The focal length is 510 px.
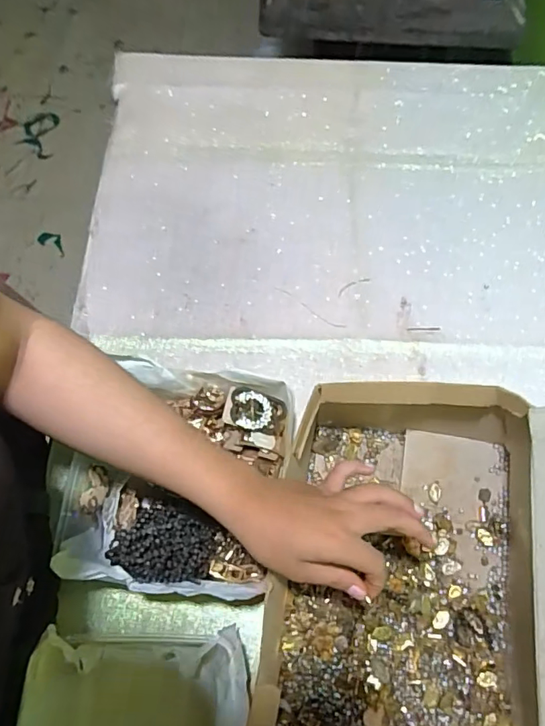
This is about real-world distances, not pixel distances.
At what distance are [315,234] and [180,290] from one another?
0.579 ft

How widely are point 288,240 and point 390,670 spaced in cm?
47.9

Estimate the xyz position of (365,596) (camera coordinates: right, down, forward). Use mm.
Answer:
(70, 176, 353)

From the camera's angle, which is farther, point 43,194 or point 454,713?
point 43,194

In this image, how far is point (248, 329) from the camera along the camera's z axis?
0.588 metres

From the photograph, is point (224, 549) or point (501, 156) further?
point (501, 156)

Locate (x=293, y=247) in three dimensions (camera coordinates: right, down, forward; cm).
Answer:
(2.8, -13.1, 63.4)

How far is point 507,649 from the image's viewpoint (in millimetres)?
414

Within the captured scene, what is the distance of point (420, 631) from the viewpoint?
0.420 meters

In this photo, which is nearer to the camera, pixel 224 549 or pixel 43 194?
pixel 224 549

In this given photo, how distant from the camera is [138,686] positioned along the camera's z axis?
1.372 feet

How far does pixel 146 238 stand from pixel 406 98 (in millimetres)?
390

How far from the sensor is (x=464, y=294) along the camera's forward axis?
588mm

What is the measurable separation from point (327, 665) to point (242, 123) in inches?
25.78

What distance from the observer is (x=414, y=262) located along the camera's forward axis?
611 millimetres

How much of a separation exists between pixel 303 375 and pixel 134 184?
33.9 cm

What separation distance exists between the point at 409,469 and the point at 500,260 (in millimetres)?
283

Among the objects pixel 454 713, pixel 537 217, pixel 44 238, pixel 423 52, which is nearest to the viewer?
pixel 454 713

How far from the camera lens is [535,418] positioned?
15.60 inches

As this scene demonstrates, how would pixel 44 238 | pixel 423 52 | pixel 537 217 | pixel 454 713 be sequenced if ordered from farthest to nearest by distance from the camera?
pixel 44 238
pixel 423 52
pixel 537 217
pixel 454 713

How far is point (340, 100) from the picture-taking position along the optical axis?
723mm

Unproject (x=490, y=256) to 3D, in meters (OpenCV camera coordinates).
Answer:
(0.258, -0.118, 0.608)

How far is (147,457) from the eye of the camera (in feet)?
1.165
